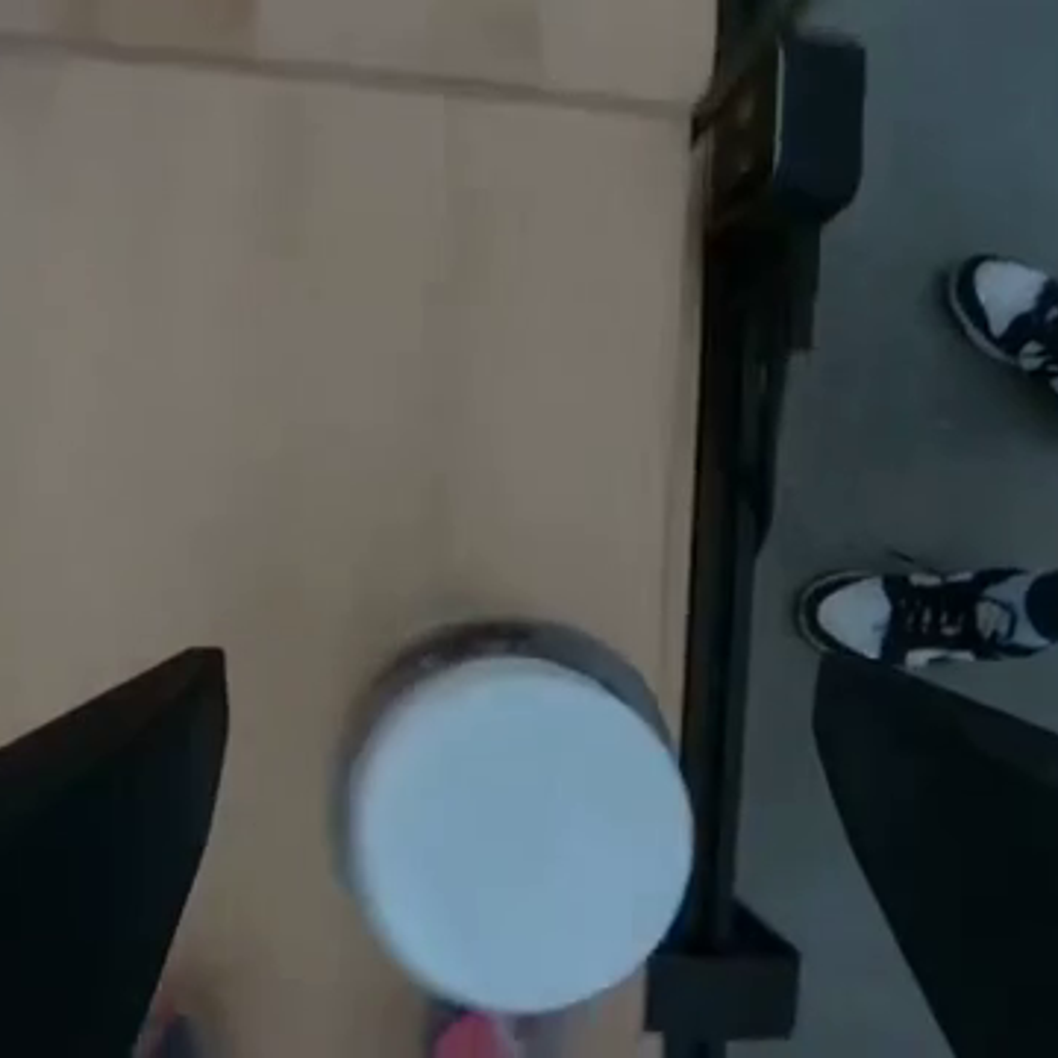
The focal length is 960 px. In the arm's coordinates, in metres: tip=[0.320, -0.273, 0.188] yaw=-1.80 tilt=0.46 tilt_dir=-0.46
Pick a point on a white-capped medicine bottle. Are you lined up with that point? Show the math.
White-capped medicine bottle: at (521, 830)
Where the gripper would land: (491, 688)
Offset right in the picture ≈ 0.005 m
Offset up in the picture ≈ -0.021 m
Picture right, in the arm's axes = (cos(yaw), sin(yaw)) = (cos(-1.80), sin(-1.80)) = (-0.227, -0.974)
Picture up, in the arm's axes = (-sin(yaw), cos(yaw)) = (0.974, -0.227)
Move = offset right × picture right + offset up × picture up = 0.005 × (-0.227, -0.974) + (-0.021) × (0.974, -0.227) = (-0.022, 0.000) m
New position = tip + move = (0.320, -0.273) + (-0.022, 0.000) = (0.298, -0.273) m
Length of the move = √((-0.022)² + 0.000²) = 0.022 m
Lined up (within 0.02 m)? 0.022 ≥ 0.02, so no
